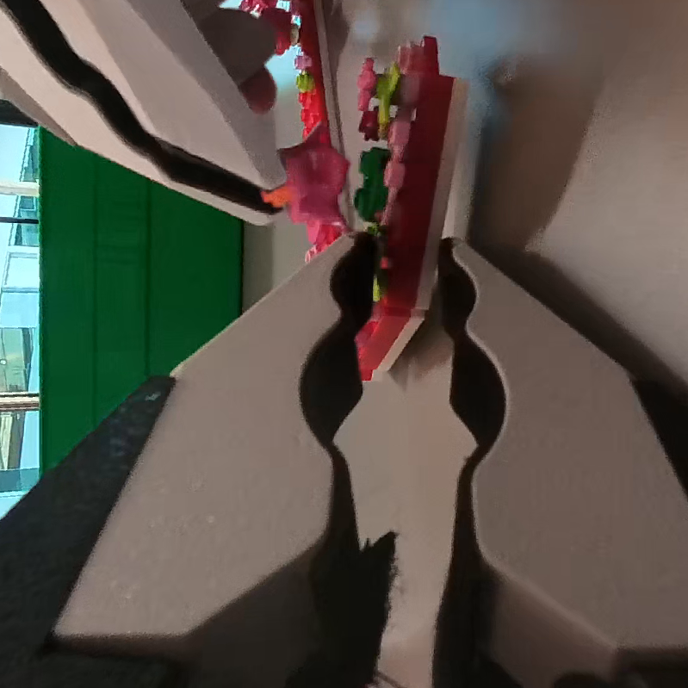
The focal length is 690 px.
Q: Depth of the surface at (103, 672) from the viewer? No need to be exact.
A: ~6 cm
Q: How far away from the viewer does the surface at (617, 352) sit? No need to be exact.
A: ~11 cm
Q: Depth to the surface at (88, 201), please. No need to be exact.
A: ~36 cm
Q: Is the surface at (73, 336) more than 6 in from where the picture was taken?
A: Yes
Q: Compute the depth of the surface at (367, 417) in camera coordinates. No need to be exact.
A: ~21 cm
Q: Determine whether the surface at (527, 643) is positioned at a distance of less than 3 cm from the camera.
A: No
